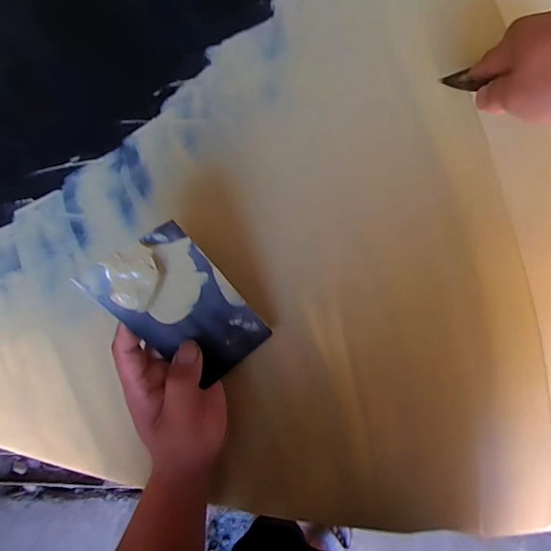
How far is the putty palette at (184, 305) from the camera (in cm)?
30.6
